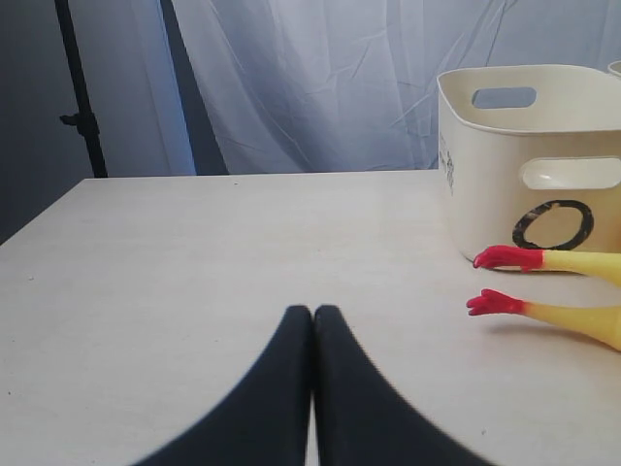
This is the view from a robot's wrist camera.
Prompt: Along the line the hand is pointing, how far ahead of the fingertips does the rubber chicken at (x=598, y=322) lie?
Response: 19.8 centimeters

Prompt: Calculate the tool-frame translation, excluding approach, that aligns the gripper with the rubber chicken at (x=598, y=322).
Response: right 20.7 centimeters, down 12.7 centimeters

